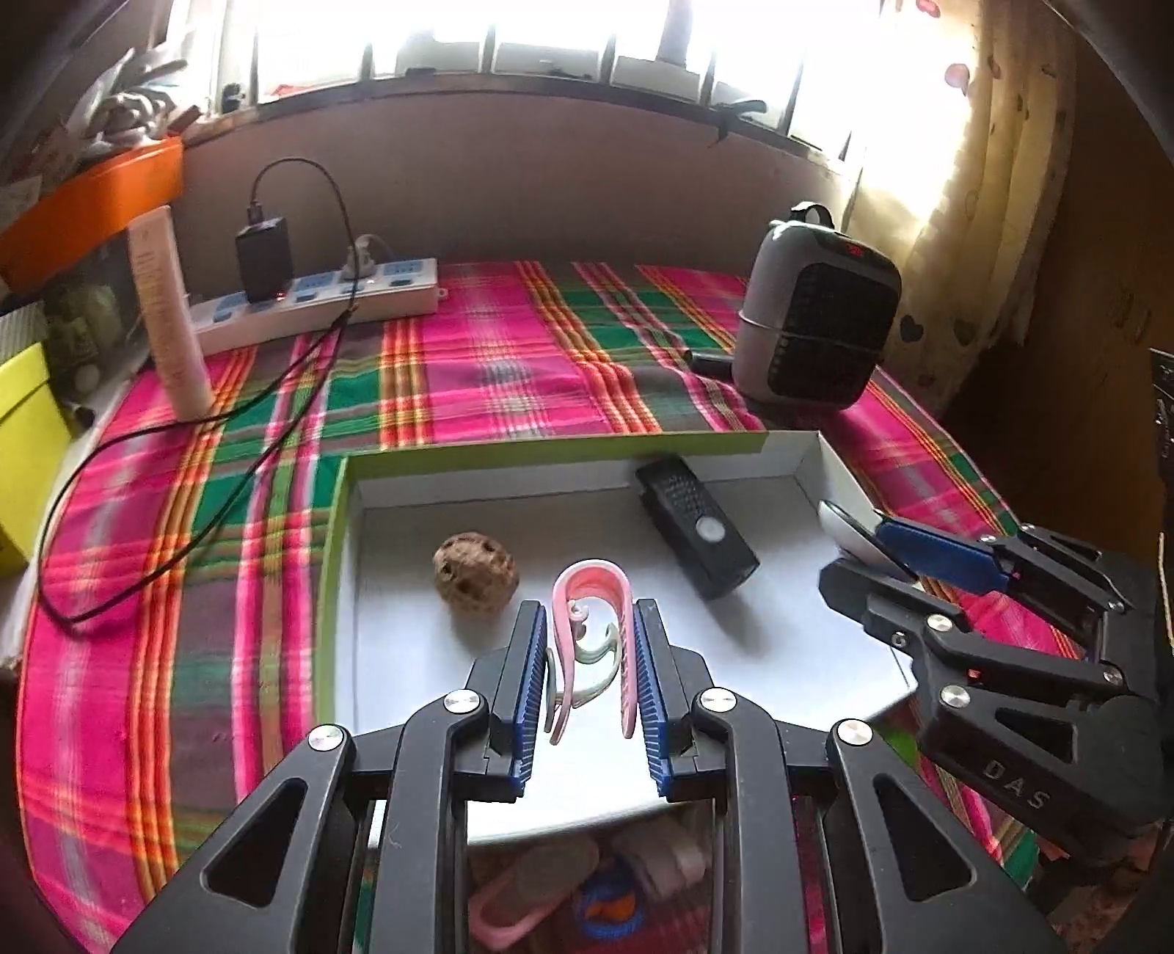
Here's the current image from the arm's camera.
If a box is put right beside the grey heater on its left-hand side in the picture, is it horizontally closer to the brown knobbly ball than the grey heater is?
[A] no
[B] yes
B
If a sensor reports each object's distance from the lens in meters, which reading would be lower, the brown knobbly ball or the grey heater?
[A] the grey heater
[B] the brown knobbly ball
B
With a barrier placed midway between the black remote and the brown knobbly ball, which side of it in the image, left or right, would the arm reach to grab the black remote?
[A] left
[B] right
B
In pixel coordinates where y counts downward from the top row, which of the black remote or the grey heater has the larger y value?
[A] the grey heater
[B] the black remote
B
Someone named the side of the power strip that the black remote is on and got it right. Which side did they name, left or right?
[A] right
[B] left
A
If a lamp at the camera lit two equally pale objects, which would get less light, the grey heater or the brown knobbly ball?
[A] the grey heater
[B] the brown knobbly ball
A
